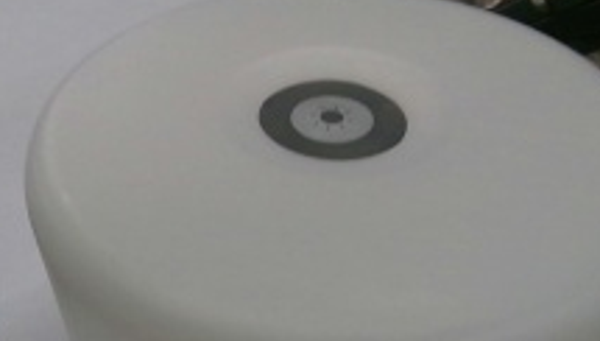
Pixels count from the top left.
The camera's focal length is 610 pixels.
**How far away from the viewer does the spot at pixel 73,152 sit?
Options: 0.06 m | 0.04 m**
0.06 m

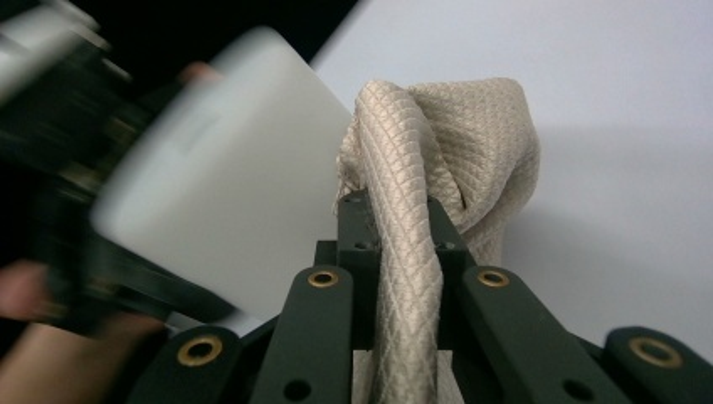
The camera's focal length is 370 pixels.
**How far away from the viewer does the spot at pixel 532,90 sit?
Options: 0.12 m | 0.54 m | 0.20 m | 0.33 m**
0.20 m

